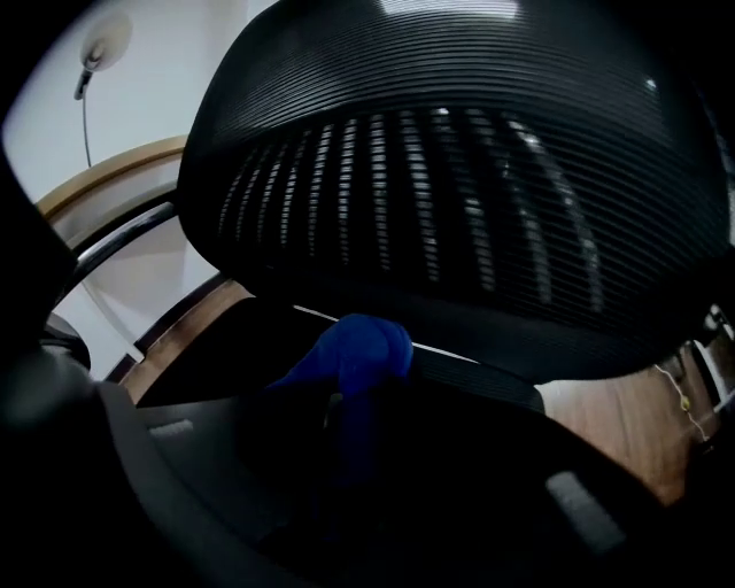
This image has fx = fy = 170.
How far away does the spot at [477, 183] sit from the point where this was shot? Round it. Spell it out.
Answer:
seven centimetres
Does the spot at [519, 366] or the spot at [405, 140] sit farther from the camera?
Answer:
the spot at [519, 366]
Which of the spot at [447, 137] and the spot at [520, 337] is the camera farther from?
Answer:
the spot at [520, 337]
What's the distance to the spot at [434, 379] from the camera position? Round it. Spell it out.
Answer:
seventeen centimetres
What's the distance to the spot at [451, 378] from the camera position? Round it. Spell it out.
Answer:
sixteen centimetres
